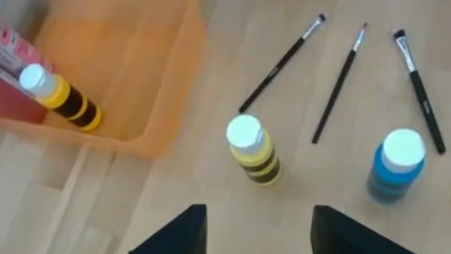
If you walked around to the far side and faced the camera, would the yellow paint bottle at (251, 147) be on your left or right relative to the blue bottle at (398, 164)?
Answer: Right
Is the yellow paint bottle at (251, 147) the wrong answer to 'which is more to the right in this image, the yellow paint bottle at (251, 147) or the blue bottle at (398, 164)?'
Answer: Yes
